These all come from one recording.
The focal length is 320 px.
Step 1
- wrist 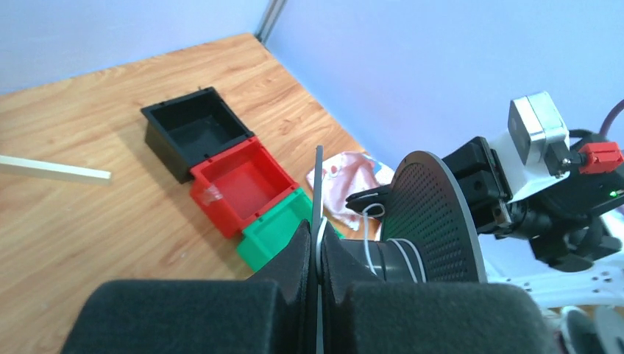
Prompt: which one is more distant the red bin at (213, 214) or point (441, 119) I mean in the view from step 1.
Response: Point (441, 119)

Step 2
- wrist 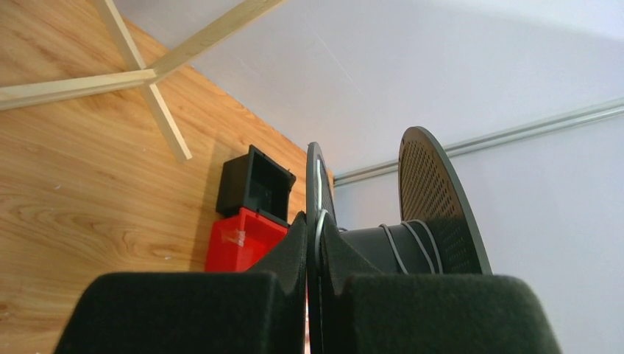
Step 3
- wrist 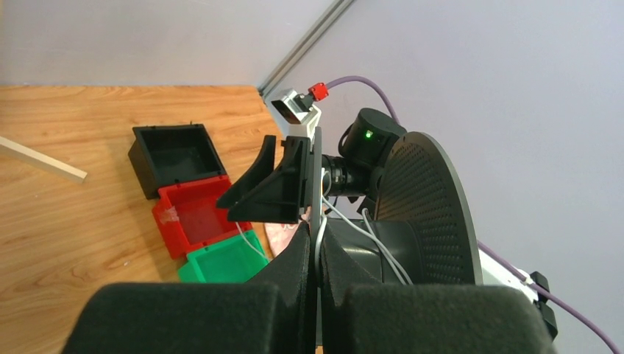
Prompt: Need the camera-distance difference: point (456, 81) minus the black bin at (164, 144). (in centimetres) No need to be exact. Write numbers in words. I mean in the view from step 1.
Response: Twenty-one centimetres

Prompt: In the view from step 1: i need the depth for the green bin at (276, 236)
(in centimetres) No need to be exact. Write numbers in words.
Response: Fifty-eight centimetres

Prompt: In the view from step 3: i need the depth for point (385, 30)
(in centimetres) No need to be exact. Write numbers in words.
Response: Seventy-seven centimetres

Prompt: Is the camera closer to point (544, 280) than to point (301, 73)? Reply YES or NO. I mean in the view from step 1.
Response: YES

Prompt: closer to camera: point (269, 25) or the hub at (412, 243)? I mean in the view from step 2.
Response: The hub at (412, 243)

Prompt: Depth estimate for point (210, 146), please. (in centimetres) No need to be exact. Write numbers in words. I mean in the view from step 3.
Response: Sixty-nine centimetres

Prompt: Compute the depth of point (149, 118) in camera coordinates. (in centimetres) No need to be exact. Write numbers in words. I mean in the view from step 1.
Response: Forty-eight centimetres

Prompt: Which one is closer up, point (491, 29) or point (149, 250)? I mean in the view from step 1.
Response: Point (149, 250)

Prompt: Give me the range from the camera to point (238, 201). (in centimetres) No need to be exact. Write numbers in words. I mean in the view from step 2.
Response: Fifty-three centimetres

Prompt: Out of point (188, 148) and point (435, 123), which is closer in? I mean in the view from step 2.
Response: Point (188, 148)

